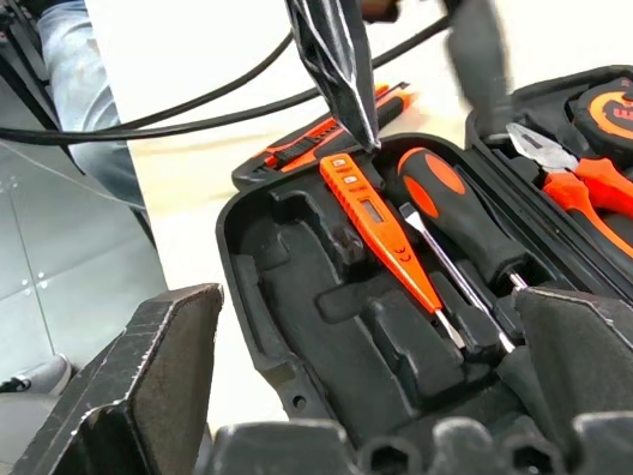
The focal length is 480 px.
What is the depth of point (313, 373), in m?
0.198
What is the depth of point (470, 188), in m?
0.241
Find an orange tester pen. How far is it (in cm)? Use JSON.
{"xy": [372, 216], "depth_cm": 23.1}
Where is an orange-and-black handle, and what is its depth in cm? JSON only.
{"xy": [458, 216], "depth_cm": 23.2}
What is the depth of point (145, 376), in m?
0.061
